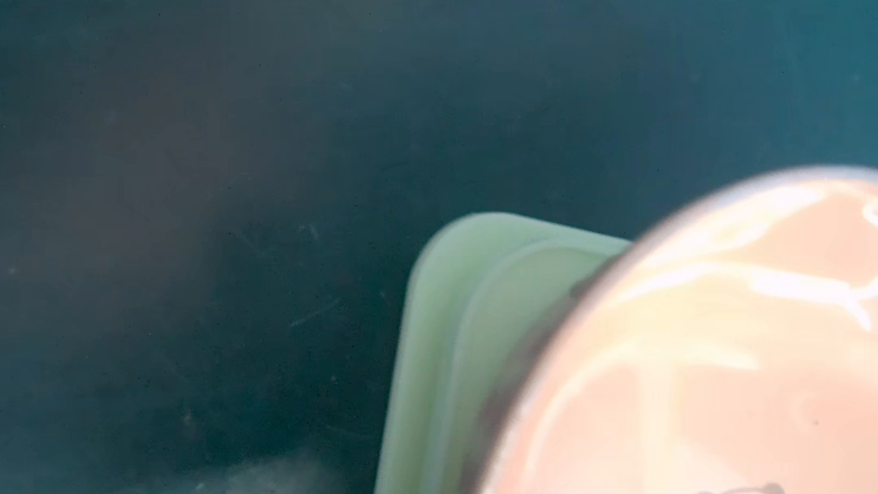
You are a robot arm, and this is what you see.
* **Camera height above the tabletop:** 122 millimetres
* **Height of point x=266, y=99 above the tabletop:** 0 millimetres
